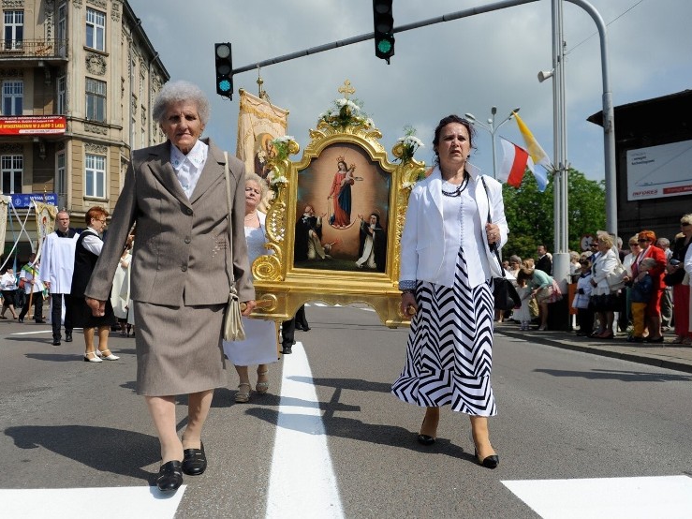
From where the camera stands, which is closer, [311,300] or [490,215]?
[490,215]

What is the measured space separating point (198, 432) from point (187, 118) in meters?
1.72

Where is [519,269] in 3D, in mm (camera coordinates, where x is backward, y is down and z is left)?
(-18343, 262, -4619)

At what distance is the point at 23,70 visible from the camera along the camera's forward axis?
38.2m

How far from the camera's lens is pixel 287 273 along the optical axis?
21.0 ft

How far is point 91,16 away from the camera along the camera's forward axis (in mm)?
38224

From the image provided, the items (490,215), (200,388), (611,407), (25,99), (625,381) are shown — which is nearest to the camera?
(200,388)

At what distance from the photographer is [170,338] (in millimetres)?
3547

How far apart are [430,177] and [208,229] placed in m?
1.57

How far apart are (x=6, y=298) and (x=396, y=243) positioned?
57.0 feet

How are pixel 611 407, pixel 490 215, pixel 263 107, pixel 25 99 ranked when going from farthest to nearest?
pixel 25 99 → pixel 263 107 → pixel 611 407 → pixel 490 215

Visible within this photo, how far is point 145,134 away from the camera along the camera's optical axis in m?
46.1

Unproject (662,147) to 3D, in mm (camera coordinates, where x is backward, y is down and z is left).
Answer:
(-30639, -4972, -14059)

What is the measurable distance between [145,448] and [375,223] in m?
3.20

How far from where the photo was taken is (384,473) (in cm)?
368

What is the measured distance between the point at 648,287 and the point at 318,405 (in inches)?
317

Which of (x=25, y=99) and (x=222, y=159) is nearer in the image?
(x=222, y=159)

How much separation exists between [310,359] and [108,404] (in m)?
3.67

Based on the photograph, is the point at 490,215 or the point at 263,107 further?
the point at 263,107

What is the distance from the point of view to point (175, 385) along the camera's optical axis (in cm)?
351

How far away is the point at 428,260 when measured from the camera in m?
4.30

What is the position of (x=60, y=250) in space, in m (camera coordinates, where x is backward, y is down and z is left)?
(-10.94, -0.14, 4.58)

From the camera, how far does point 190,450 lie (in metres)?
3.69
